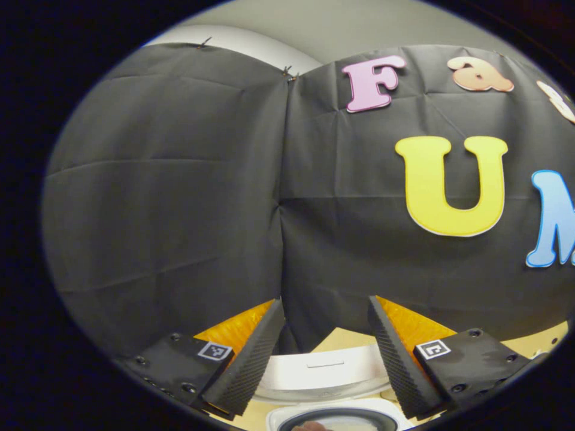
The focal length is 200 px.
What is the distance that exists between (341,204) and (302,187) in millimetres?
189

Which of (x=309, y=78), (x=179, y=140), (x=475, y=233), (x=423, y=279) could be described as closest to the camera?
(x=475, y=233)

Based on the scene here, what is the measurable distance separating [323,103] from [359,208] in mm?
551

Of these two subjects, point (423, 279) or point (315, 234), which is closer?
point (423, 279)

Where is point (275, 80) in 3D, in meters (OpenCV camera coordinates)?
(-0.112, -0.806, 0.777)

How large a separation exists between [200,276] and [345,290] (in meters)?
0.536

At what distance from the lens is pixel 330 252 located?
67.5 centimetres

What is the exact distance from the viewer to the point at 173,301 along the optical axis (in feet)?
1.791

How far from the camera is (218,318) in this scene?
64.0cm

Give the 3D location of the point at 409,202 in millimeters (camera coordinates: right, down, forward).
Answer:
(348, -45, 469)

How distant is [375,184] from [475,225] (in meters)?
0.344

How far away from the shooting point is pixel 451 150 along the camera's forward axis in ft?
1.204

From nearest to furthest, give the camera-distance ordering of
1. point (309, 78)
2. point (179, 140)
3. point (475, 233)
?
point (475, 233), point (179, 140), point (309, 78)

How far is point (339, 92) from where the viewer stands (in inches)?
25.03

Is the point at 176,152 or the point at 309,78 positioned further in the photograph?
the point at 309,78

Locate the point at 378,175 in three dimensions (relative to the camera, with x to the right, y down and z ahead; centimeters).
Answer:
(28.2, -14.6, 53.9)

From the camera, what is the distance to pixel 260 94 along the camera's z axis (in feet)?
2.419

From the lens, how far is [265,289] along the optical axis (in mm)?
776

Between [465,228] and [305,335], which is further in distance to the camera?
[305,335]

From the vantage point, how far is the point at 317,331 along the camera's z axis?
76.3cm

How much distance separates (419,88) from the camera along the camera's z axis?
1.316 feet

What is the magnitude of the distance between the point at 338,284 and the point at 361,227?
0.266m

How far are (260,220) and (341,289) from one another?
44.0 centimetres
